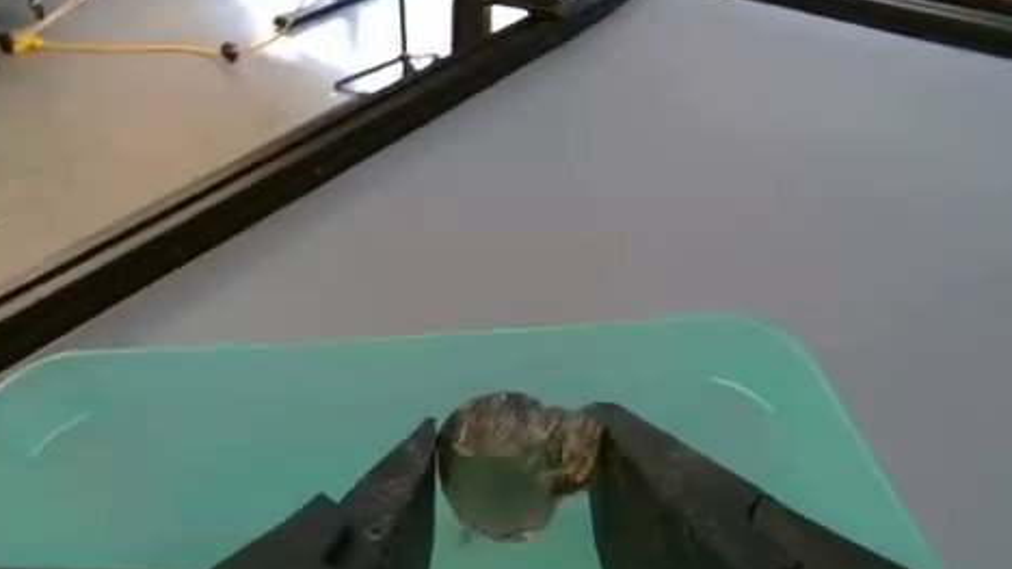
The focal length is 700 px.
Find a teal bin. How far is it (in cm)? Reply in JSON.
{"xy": [167, 464], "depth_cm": 18.8}
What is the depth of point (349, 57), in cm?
238.5
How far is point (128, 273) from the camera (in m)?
0.275
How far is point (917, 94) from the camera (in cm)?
38.3
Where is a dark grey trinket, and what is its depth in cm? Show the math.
Pixel: (515, 457)
Endpoints: (494, 540), (531, 398)
Span in the image = √((531 - 494)² + (540 - 398)²) = 147 px
Actual span ≈ 2.1 cm
Distance = focal length × actual span / span in the image = 700 × 2.1 / 147 = 10.0 cm
